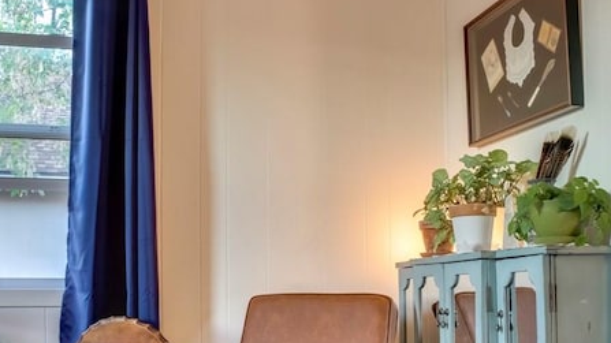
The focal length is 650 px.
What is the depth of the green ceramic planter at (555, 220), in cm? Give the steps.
Opposite edges: (531, 222), (580, 222)
Actual size ≈ 14.3 cm
Apparent size = 580 − 531 = 49 px
Distance from the camera = focal length × actual size ÷ apparent size = 650 × 14.3 ÷ 49 = 189.7 cm
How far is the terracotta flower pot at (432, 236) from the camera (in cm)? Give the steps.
Opposite edges: (424, 221), (424, 256)
Actual size ≈ 14.4 cm
Apparent size = 256 − 221 = 35 px
Distance from the camera = focal length × actual size ÷ apparent size = 650 × 14.4 ÷ 35 = 267.4 cm
